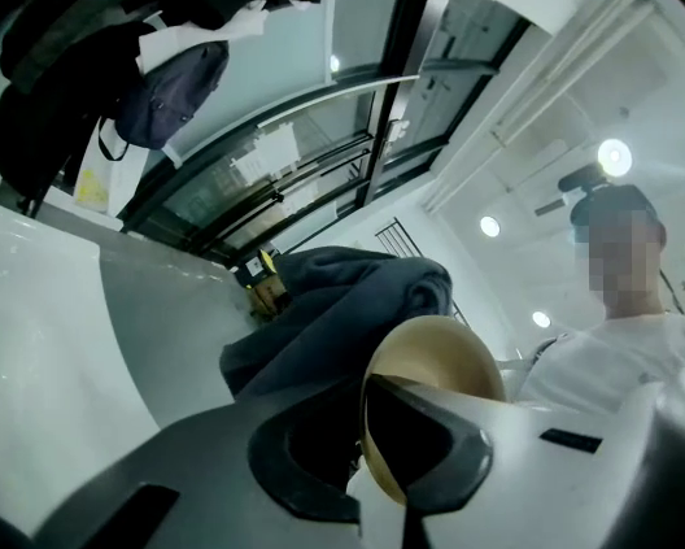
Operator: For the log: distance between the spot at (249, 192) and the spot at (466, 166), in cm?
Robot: roughly 406 cm
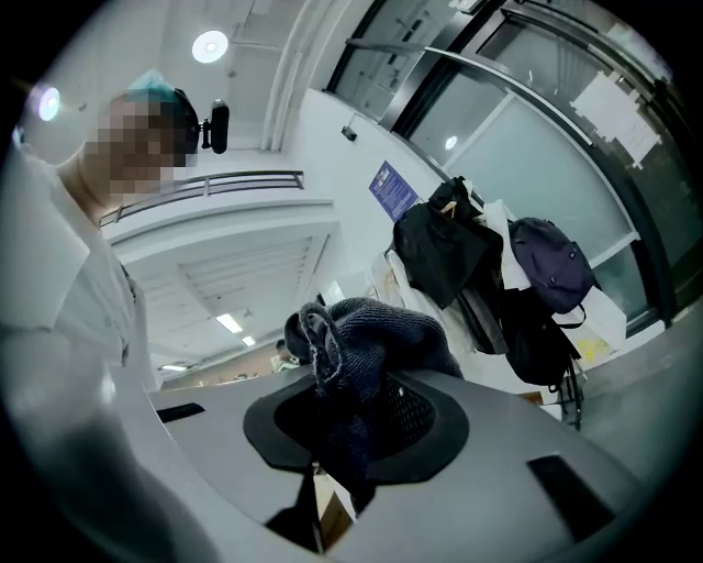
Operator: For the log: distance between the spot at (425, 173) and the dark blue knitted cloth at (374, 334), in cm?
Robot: roughly 120 cm
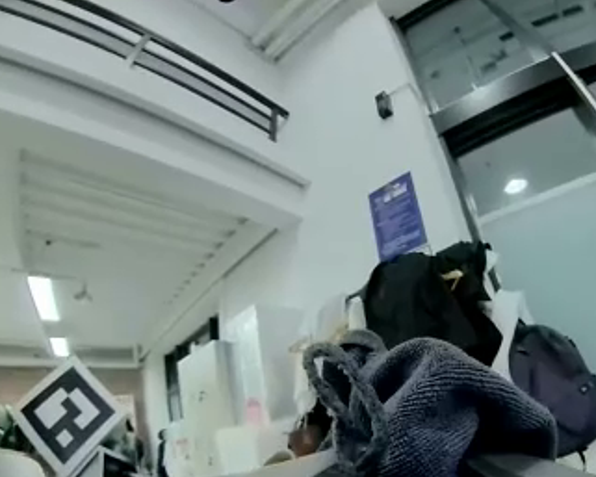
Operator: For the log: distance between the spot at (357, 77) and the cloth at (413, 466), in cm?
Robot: roughly 255 cm
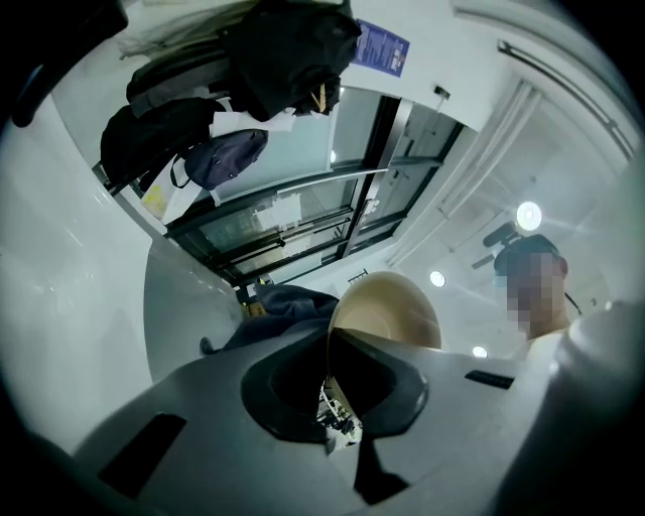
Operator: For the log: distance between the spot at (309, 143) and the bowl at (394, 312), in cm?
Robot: roughly 158 cm
